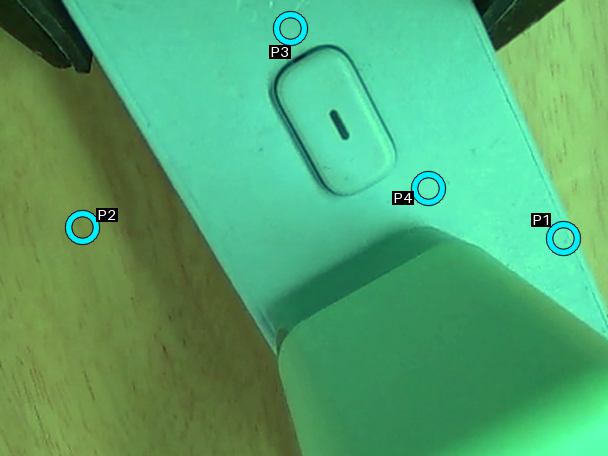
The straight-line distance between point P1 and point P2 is 3.0 inches.
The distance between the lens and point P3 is 2.9 inches.
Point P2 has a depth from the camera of 4.1 inches.
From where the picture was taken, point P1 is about 3.4 inches away.
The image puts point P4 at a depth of 3.2 inches.
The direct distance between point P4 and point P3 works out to 1.1 inches.
